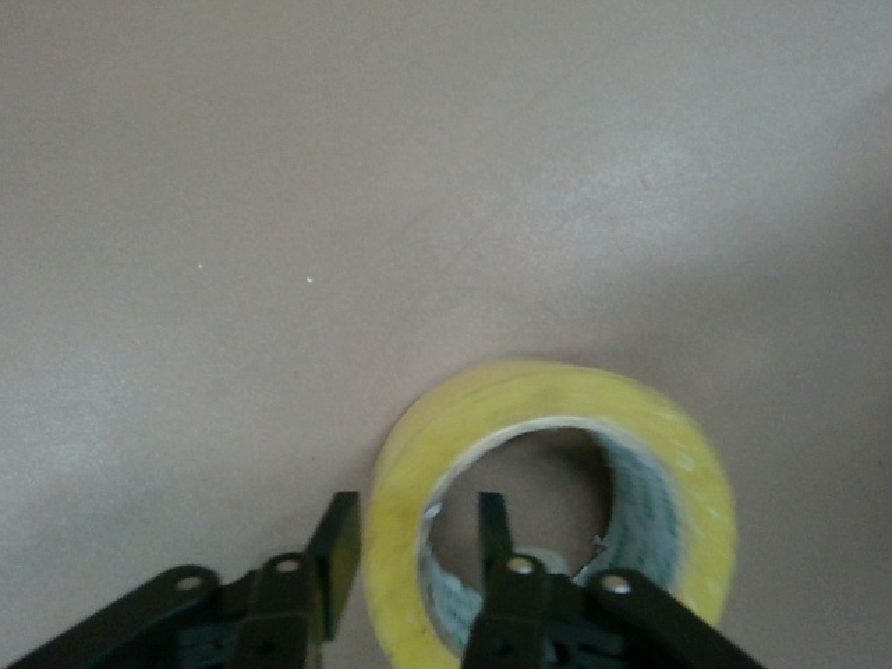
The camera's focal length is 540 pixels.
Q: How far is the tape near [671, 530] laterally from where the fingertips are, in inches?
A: 3.2 in right
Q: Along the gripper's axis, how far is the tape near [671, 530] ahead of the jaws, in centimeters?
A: 0.6 cm
